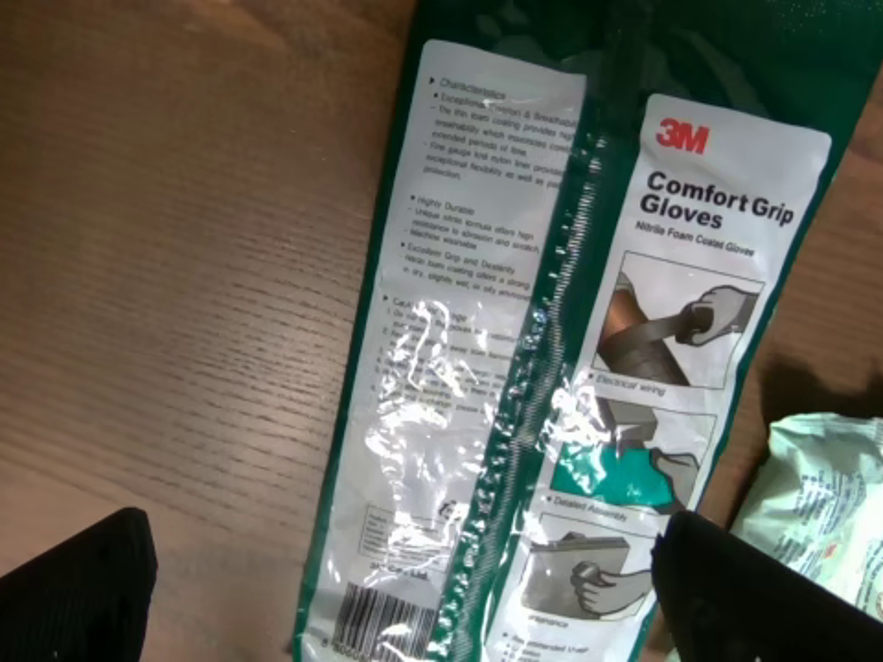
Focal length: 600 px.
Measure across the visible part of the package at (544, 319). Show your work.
Real size ≈ 12.9 cm
Edge pixels: (363, 285), (747, 359)
Size in the image = √((747 − 363)² + (359 − 285)²) = 391 px
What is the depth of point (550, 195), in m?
0.182
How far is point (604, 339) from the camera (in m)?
0.191
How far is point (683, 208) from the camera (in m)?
0.181
